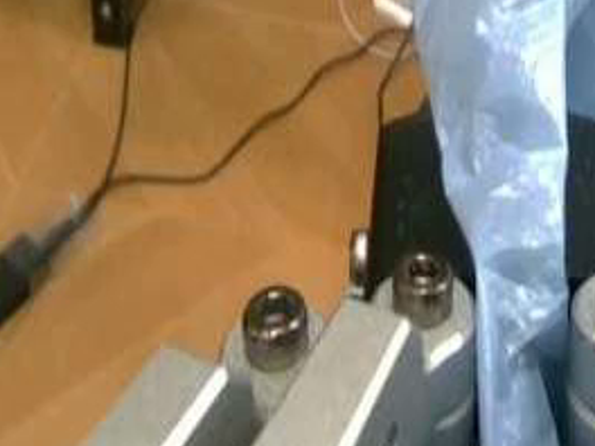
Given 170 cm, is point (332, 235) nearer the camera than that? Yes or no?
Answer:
Yes.
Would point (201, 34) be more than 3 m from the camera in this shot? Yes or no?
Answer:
No.
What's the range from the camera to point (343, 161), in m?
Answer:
1.150 m.
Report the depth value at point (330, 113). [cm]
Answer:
120.0 cm.
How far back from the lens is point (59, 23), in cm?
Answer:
126.8 cm.
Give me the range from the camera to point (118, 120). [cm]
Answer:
116.2 cm.
